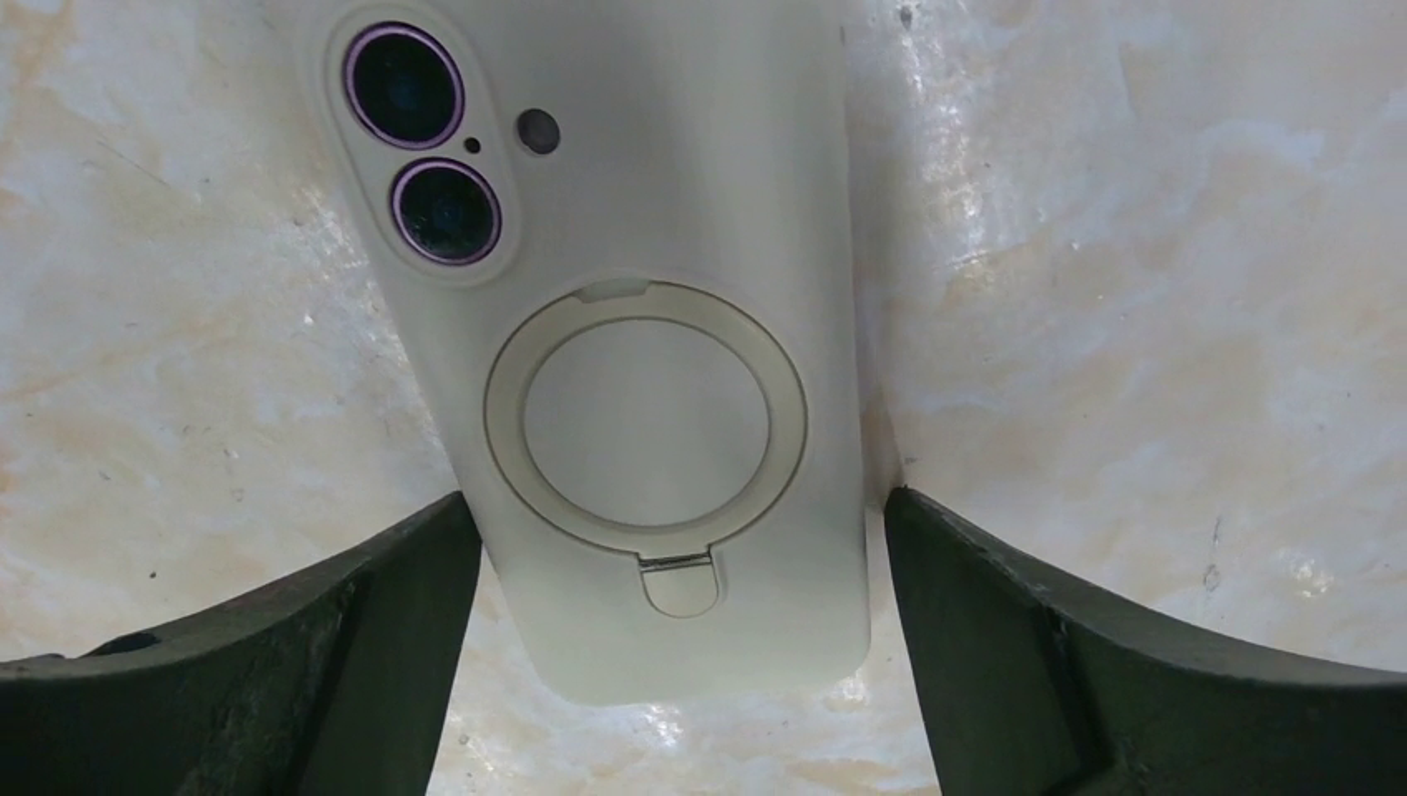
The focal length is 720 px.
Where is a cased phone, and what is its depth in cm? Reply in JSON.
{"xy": [588, 148], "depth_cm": 10.4}
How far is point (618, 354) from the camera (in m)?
0.119
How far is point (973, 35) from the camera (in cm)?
10.6
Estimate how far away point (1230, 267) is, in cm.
12.4
